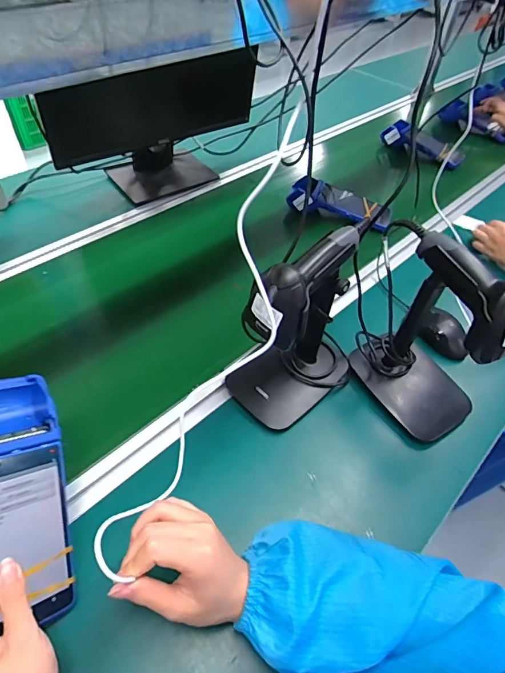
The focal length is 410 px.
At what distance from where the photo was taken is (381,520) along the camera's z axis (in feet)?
1.60

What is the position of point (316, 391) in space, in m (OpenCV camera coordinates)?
(0.090, 0.078, 0.574)

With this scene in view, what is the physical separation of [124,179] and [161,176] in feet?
0.28

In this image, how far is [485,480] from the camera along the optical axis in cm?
80.3

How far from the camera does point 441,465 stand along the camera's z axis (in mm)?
539

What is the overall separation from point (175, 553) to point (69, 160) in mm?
759

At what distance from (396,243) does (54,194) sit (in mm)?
746

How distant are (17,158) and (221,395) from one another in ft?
5.23

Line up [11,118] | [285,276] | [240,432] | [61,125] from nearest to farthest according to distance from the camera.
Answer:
[285,276]
[240,432]
[61,125]
[11,118]

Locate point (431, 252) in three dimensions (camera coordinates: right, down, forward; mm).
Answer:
(206, -97, 469)

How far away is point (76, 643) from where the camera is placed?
0.38m

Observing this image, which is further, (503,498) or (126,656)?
(503,498)

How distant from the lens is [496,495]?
4.317ft

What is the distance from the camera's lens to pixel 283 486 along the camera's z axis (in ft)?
1.66

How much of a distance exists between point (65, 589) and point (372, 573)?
0.976 ft

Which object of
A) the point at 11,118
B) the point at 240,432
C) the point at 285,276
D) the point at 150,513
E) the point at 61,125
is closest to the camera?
the point at 150,513

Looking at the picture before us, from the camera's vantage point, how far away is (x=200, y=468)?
1.695ft

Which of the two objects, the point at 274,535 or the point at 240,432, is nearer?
the point at 274,535

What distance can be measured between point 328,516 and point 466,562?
55.28 inches

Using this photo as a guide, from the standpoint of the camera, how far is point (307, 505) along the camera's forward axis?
0.49 meters

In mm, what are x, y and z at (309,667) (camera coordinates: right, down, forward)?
(50, 287, 354)

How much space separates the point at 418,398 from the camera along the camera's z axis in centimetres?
59.0

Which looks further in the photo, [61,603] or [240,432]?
[240,432]
